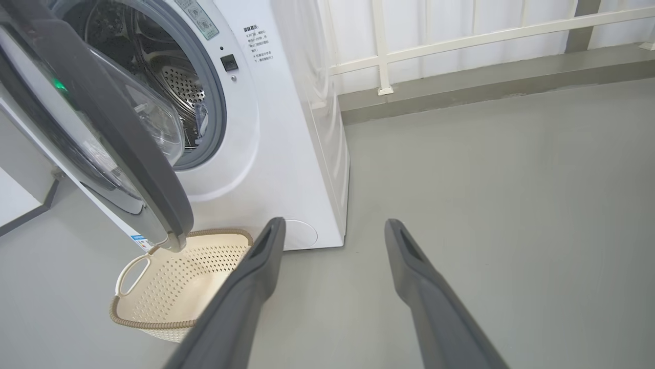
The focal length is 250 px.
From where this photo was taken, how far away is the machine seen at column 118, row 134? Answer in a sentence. Its depth is about 8.1 inches.
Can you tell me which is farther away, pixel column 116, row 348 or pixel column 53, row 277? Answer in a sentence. Pixel column 53, row 277 is the farther one.
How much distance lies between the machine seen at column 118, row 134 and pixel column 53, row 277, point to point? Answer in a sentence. I get 40.5 inches.
